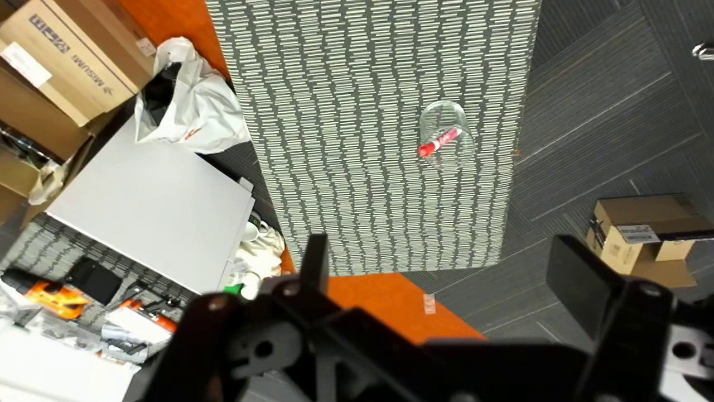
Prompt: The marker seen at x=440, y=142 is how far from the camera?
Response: 63.9 centimeters

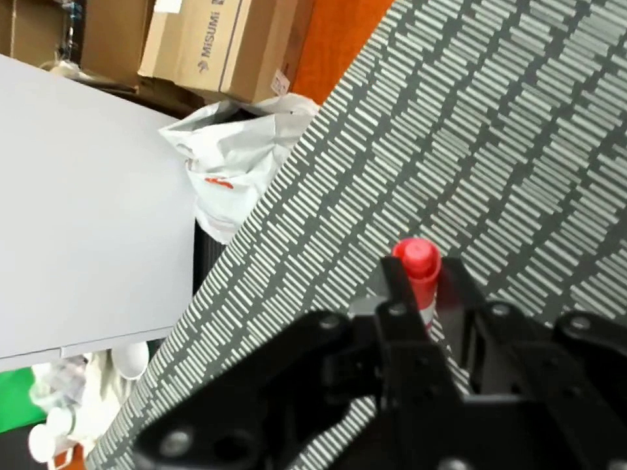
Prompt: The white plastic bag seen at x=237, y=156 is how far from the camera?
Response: 85.3 centimeters

